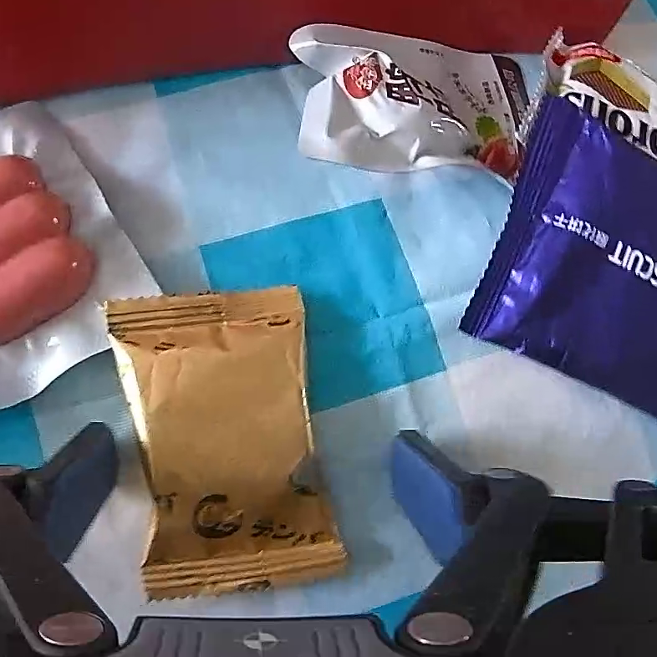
Question: Should a person facing the camera turn left to look at the sausage pack?
Answer: No.

Question: In top-left-origin pixel coordinates, is the y of the sausage pack minus the y of the gold snack packet at column 228, row 447 negative or positive?
Answer: Negative.

Question: If this photo were rotated 90 degrees clockwise, would the white pouch be below or above the sausage pack?
Answer: Below.

Question: If a cover slid in from the right edge of the image, would the white pouch be hidden after or before the gold snack packet at column 228, row 447?
Answer: Before.

Question: Hooking the gold snack packet at column 228, row 447 and towing it leftward across the picture would take it which way, toward the centre or away from the centre?
Answer: Away from the centre.

